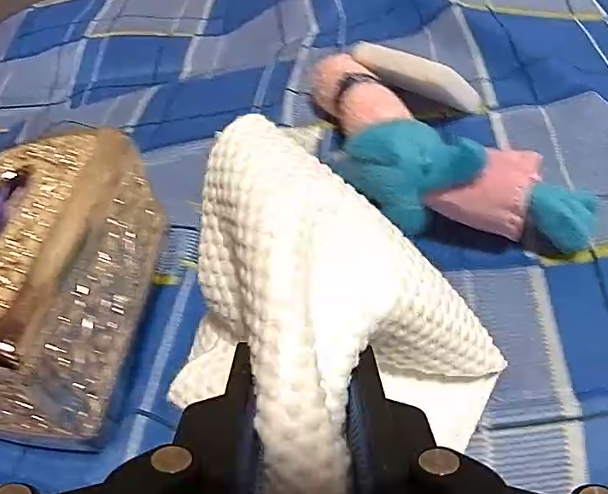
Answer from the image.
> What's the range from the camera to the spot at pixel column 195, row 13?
72.3 cm
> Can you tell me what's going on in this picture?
A black gripper holds a white waffle-textured cloth above a blue plaid fabric, with a shiny gold container on the left and a pink and teal soft toy beside a pale object at the back.
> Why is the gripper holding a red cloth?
The cloth is white, not red.
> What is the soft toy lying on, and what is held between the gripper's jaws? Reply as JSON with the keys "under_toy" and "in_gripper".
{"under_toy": "plaid fabric", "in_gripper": "textured cloth"}
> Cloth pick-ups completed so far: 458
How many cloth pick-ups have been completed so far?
458 pick-ups
